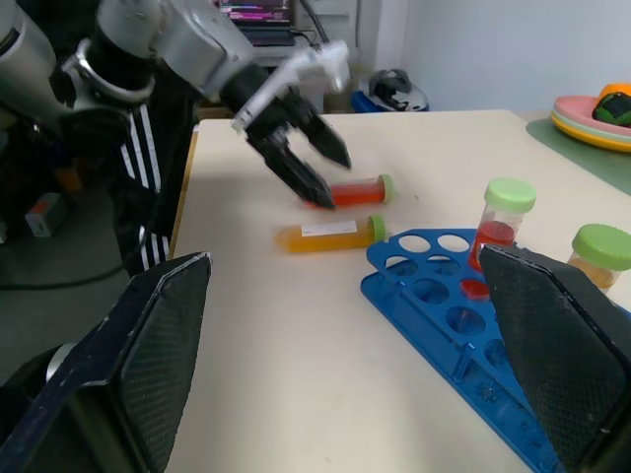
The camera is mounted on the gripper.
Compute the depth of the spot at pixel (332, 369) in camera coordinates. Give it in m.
0.284 m, roughly.

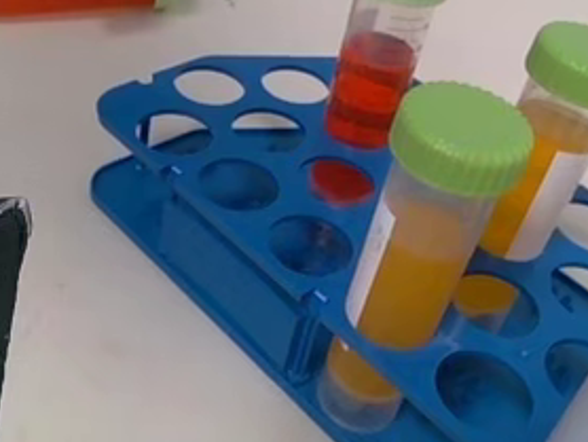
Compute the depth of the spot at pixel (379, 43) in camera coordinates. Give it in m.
0.280 m, roughly.

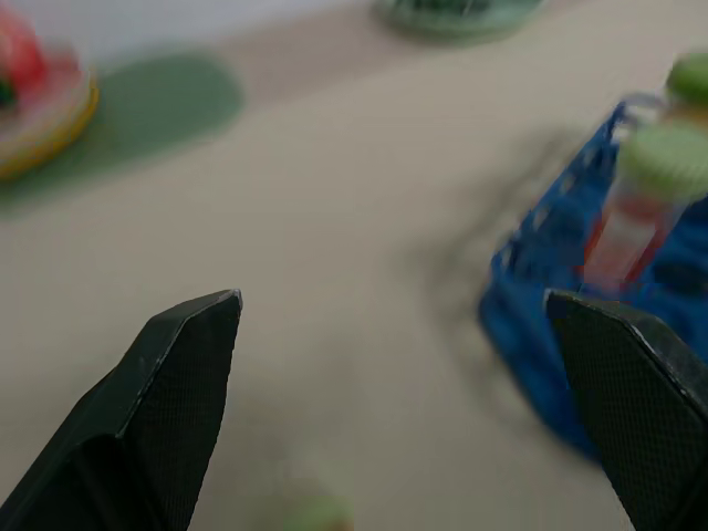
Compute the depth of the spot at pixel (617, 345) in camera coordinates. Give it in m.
0.074 m, roughly.

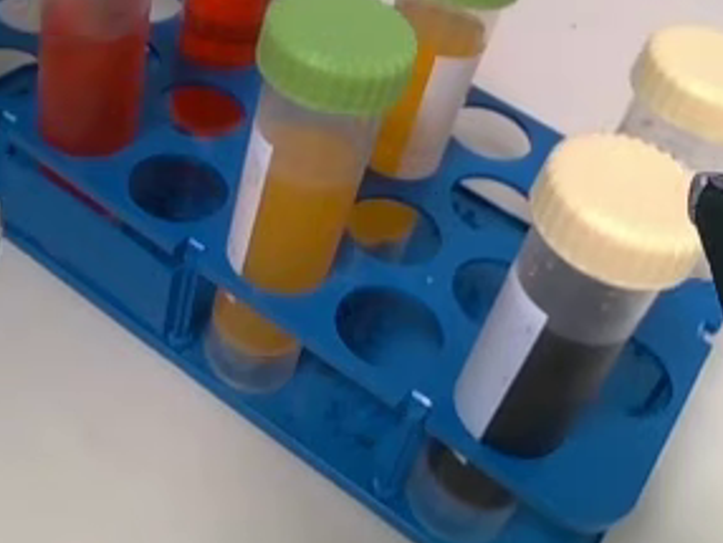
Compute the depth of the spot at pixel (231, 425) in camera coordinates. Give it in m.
0.269 m, roughly.

